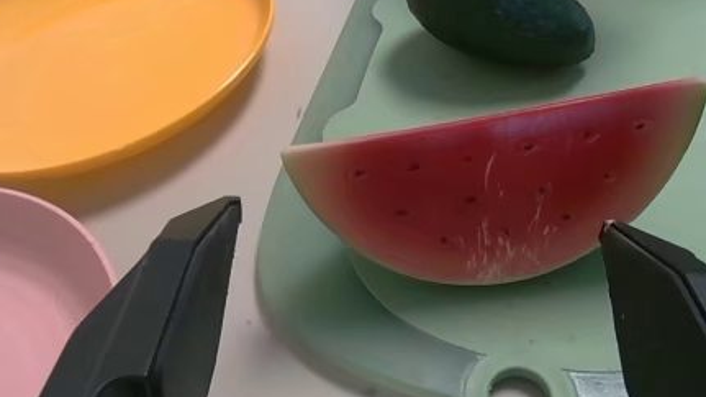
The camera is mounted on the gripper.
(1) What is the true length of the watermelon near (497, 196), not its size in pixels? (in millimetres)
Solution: It's 99mm long.
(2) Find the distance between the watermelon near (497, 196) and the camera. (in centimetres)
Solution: Roughly 18.1cm.
